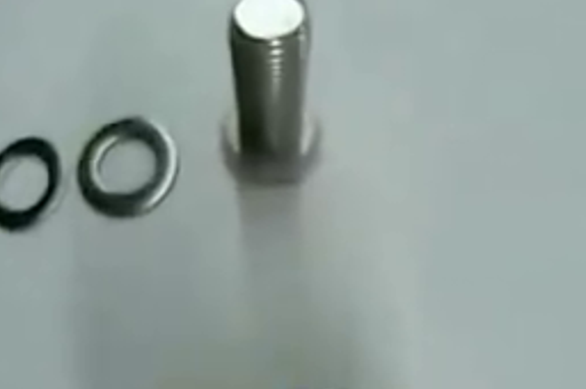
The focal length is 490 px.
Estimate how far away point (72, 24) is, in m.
0.174
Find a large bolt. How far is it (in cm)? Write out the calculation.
Location: (268, 78)
Endpoints: (234, 80), (307, 80)
Apparent size = 307 − 234 = 73 px
Actual size ≈ 1.8 cm
Distance from the camera = focal length × actual size ÷ apparent size = 490 × 1.8 ÷ 73 = 12.1 cm
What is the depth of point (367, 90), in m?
0.172
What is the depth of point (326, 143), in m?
0.163
